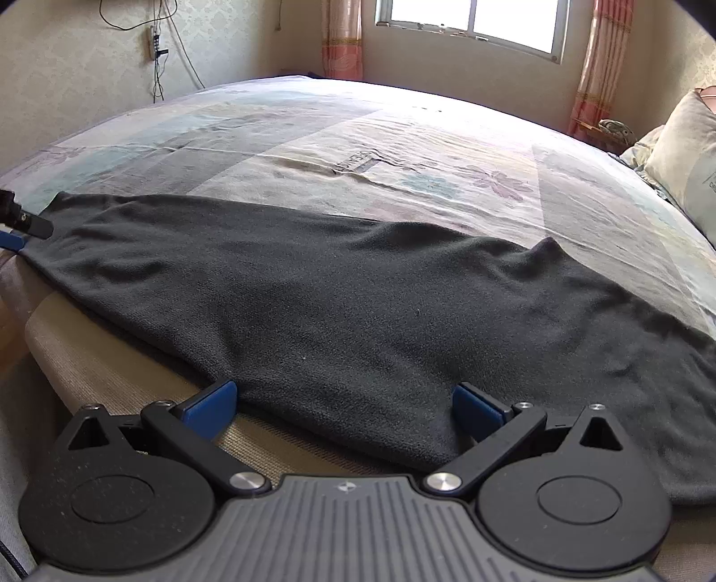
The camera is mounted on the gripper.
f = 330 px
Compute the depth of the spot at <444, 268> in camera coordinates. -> 21.2 centimeters.
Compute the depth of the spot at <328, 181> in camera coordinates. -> 33.3 centimeters.
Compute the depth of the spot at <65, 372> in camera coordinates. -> 14.6 centimeters.
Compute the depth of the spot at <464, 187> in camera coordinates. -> 35.7 centimeters.
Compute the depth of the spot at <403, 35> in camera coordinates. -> 186.2 centimeters.
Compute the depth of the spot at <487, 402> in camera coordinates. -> 10.8 centimeters.
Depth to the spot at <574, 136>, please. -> 167.3 centimeters.
